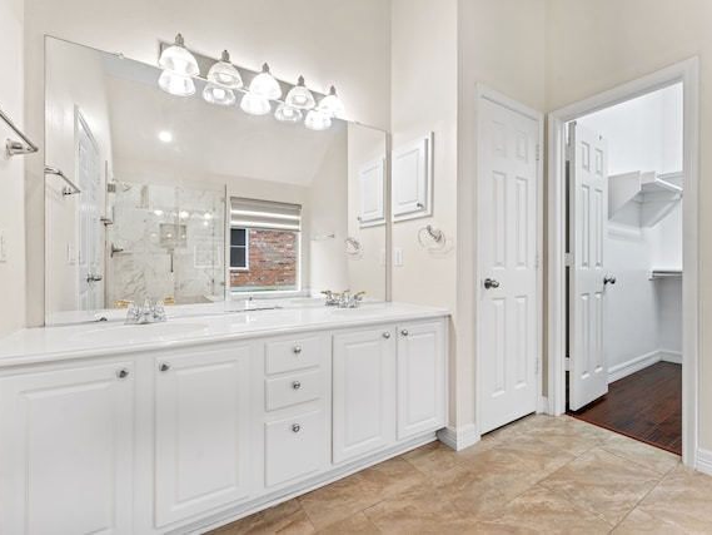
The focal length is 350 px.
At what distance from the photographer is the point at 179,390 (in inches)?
50.8

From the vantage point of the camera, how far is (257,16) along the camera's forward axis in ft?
6.67

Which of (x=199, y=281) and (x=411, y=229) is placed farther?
(x=411, y=229)

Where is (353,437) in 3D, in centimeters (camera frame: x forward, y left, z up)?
(175, 1, -85)

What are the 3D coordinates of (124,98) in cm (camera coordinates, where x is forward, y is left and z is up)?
(171, 113, 82)

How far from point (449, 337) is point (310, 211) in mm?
1160

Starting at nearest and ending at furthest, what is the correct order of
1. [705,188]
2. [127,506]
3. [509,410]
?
[127,506] < [705,188] < [509,410]

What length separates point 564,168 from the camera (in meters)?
2.58

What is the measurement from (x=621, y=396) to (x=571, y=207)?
5.34ft

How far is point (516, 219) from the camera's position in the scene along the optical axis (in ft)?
7.85

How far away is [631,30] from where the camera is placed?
2.10 meters

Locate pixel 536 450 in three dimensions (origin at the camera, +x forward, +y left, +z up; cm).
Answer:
(206, -105, -107)

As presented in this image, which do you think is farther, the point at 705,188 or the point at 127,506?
the point at 705,188

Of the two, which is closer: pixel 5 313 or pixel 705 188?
pixel 5 313

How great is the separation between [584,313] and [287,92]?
8.62 ft

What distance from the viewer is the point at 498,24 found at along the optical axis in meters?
2.29

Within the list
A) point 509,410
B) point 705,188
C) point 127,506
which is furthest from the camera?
point 509,410

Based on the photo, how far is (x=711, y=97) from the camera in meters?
1.78

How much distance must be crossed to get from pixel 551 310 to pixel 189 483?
7.79 feet

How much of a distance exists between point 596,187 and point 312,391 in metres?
2.67

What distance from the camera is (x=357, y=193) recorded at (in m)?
2.48

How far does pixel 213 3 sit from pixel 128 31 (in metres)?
0.48

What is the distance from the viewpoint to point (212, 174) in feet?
6.33
